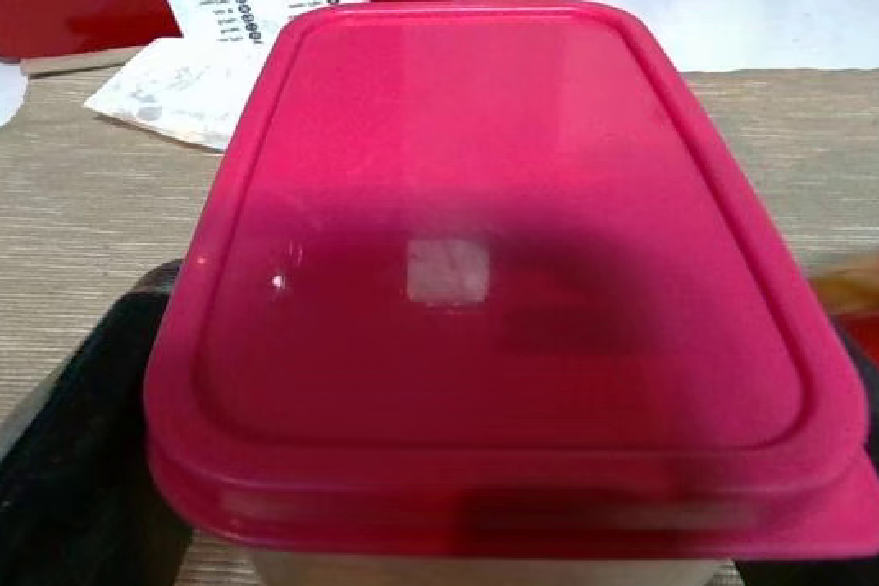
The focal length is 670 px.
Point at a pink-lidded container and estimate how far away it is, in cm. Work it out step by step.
Position in the image: (505, 322)
Endpoints: (180, 278), (808, 282)
Size in the image = sqrt((808 - 180)^2 + (282 - 278)^2) = 628 px
Physical size ≈ 6.1 cm
Distance from the camera = focal length * physical size / size in the image = 670 * 6.1 / 628 = 6.5 cm
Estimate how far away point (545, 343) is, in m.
0.062
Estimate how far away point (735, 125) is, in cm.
19.1
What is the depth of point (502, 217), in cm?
7.3
